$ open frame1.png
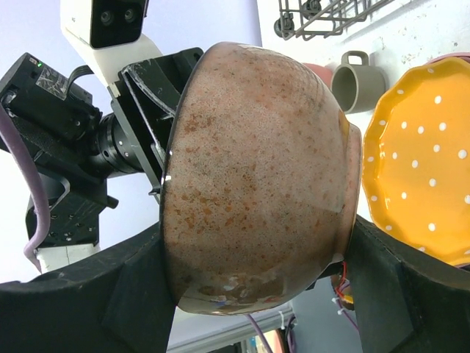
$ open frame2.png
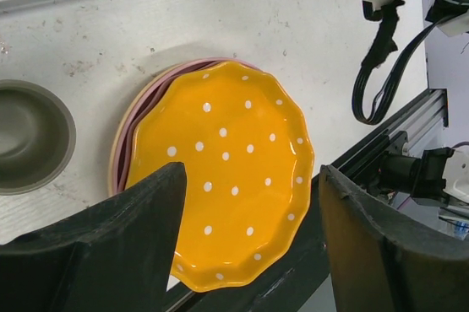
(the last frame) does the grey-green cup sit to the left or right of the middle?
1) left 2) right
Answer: 1) left
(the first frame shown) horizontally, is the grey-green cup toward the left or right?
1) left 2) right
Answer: 2) right
